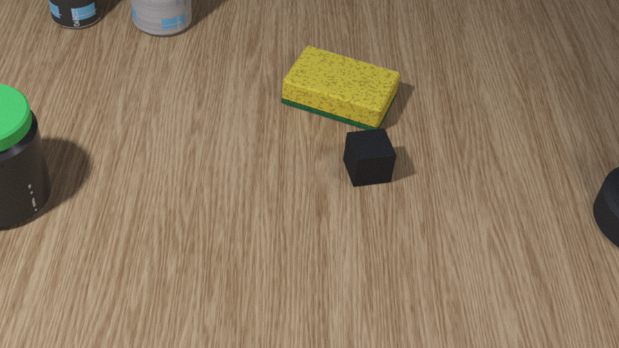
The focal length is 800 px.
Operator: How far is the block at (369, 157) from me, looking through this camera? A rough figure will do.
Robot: 710 mm
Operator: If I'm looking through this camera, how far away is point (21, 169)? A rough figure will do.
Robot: 635 mm
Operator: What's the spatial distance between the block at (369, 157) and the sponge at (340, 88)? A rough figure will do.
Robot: 104 mm
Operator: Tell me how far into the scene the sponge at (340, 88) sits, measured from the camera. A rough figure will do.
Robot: 784 mm
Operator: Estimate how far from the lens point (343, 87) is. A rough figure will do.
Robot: 786 mm
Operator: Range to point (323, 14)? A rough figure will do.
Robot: 926 mm
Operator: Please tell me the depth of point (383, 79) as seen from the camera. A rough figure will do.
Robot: 799 mm
